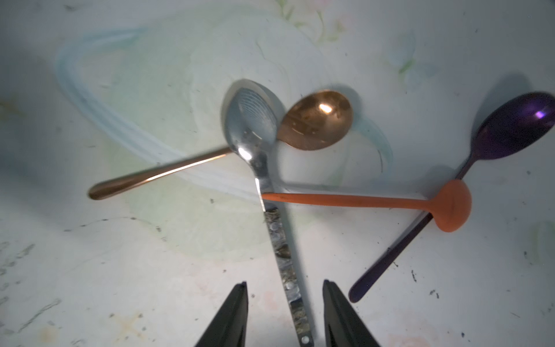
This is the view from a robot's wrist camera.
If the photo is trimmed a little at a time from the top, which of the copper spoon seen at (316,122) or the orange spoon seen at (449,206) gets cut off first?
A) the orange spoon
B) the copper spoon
B
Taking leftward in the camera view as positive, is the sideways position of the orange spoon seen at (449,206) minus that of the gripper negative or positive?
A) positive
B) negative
B
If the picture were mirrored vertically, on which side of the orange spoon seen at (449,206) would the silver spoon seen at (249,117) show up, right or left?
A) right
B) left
B
